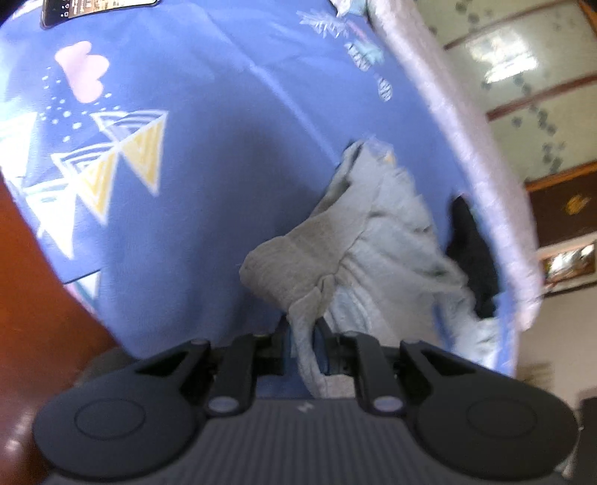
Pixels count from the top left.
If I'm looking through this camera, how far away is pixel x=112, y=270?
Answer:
I'd say 0.141 meters.
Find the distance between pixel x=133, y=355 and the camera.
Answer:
It's 0.140 meters away.
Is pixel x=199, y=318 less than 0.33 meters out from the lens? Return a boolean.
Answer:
true
